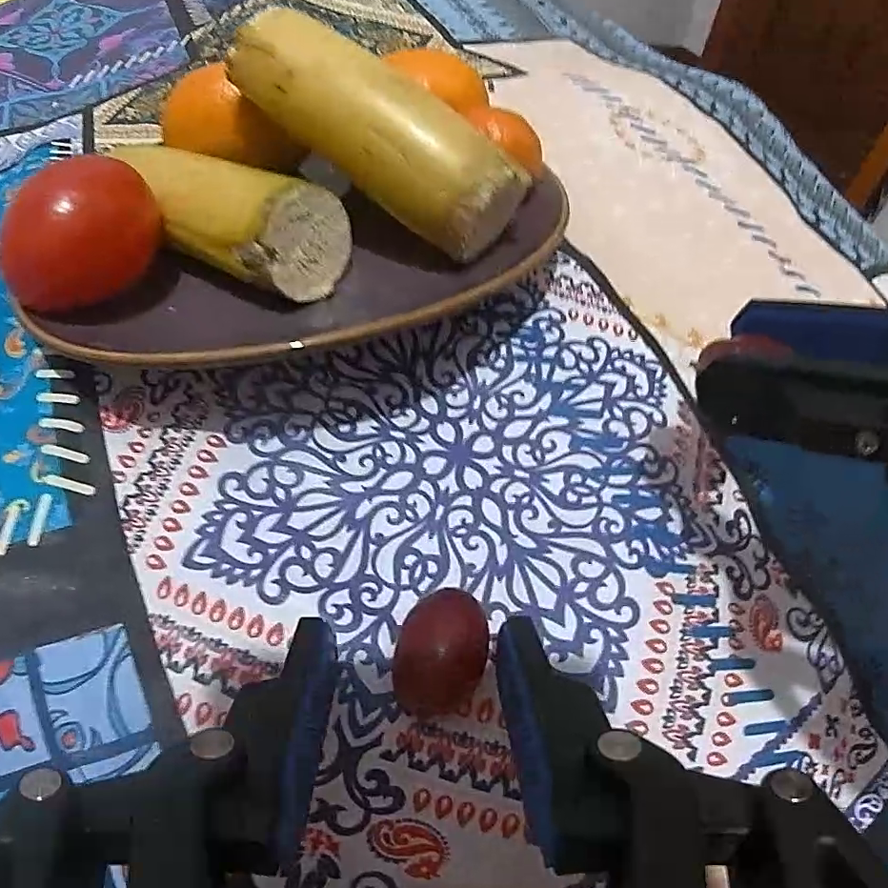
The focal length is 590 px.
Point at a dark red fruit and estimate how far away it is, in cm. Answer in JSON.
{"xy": [446, 638], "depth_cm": 11.7}
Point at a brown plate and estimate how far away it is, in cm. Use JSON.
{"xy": [187, 312], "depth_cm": 15.7}
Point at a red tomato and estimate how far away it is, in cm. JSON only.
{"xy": [81, 230], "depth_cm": 12.7}
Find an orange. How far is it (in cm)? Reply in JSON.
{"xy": [208, 118], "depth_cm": 17.2}
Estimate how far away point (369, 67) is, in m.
0.14
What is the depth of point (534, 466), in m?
0.15
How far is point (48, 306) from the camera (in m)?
0.14
